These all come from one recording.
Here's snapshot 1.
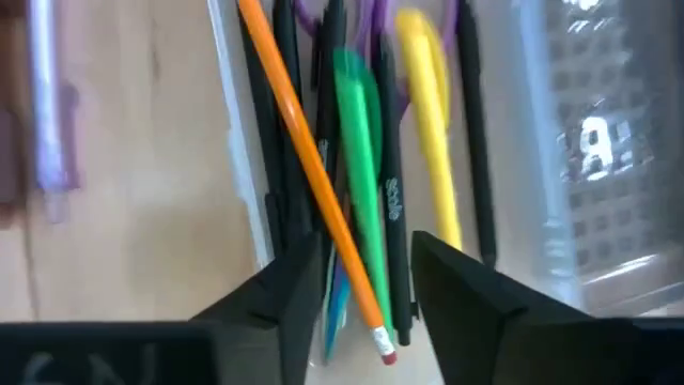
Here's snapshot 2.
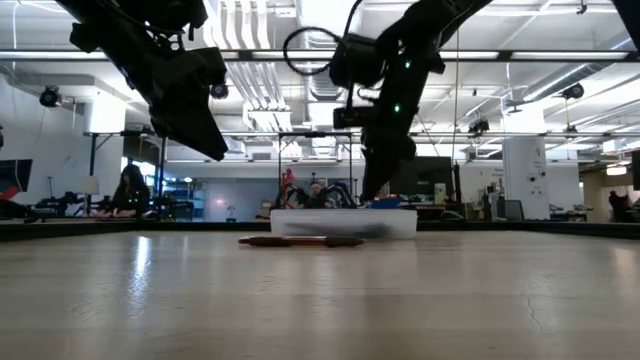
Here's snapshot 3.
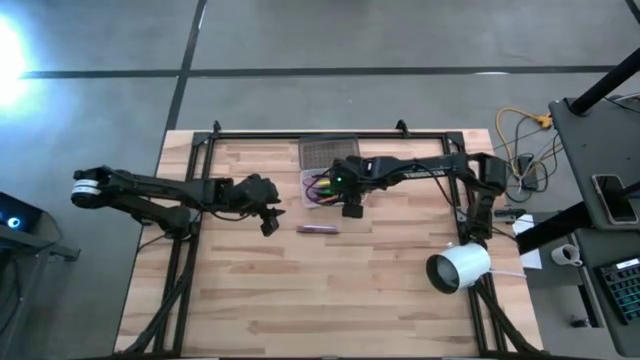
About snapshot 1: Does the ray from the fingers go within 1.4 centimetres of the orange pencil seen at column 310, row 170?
no
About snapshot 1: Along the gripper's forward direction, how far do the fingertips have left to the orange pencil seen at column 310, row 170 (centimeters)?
2.8 centimetres
